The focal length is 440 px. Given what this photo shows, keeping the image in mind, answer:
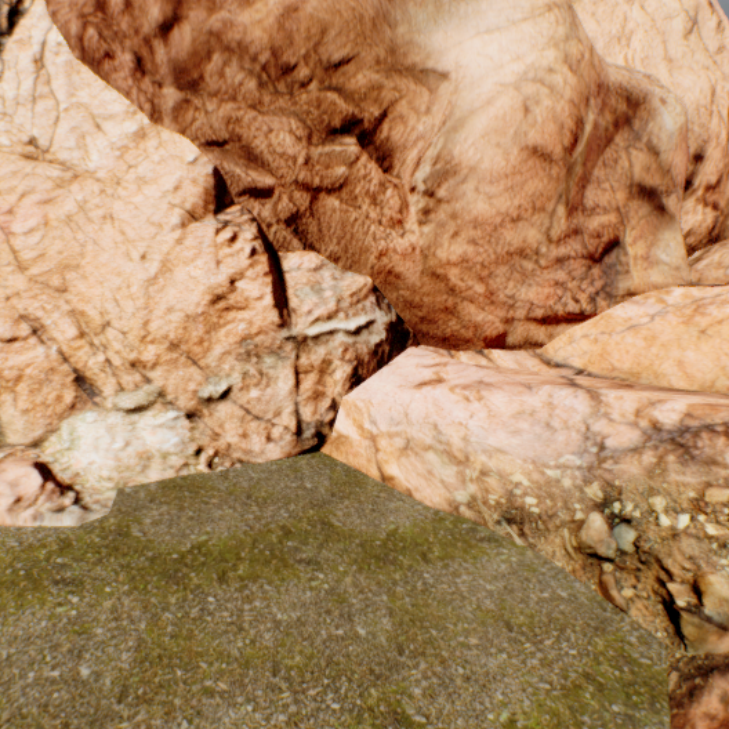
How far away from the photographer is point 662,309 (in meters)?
10.3

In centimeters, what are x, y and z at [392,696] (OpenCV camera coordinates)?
(30, 356, 453)

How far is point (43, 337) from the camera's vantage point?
25.5 ft

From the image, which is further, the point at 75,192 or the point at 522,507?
the point at 75,192

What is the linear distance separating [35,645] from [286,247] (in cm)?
869

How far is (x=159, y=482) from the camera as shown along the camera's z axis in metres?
7.10

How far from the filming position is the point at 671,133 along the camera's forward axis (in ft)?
37.3

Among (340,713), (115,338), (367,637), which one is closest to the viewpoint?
(340,713)

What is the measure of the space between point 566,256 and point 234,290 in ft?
23.9

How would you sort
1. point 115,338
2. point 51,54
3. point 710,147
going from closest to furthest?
point 115,338 < point 51,54 < point 710,147

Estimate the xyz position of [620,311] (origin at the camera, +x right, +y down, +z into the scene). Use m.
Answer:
(6.01, -1.21, 10.94)

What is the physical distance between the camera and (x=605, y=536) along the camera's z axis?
6340mm

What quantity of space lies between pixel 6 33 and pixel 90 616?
12050 mm

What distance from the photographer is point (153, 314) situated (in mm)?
8279

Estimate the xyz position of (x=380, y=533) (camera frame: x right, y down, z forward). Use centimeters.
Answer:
(24, 276, 703)

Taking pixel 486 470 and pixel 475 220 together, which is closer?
pixel 486 470

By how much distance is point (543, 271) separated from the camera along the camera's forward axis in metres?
10.4

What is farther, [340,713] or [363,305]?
[363,305]

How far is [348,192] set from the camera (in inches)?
383

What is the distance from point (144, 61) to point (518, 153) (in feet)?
26.2

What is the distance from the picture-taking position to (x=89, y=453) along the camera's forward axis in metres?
7.03

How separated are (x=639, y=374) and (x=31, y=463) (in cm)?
1135

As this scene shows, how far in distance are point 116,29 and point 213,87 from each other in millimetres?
2335
